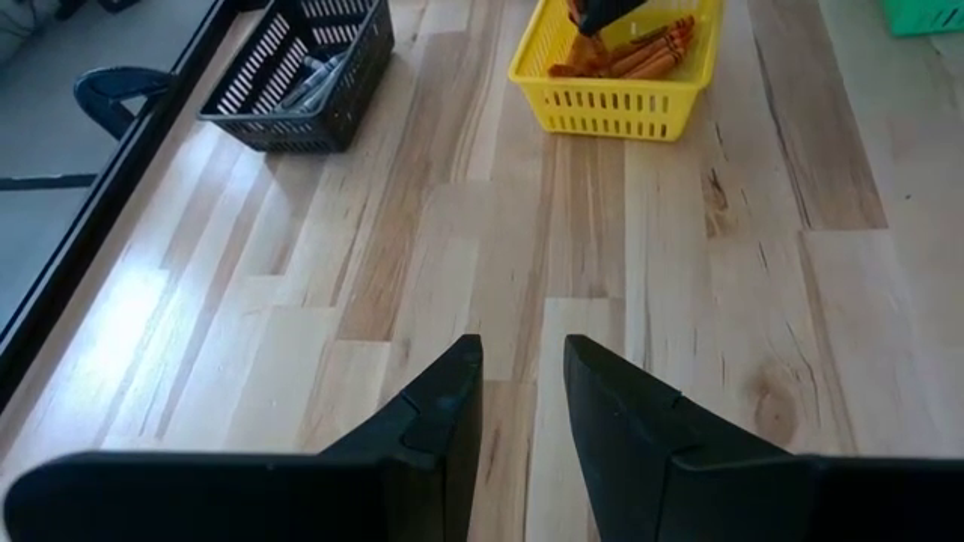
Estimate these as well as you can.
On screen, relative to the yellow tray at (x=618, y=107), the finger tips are lower.
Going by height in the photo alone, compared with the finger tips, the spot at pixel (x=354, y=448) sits lower.
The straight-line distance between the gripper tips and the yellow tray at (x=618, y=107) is 22.6 cm.
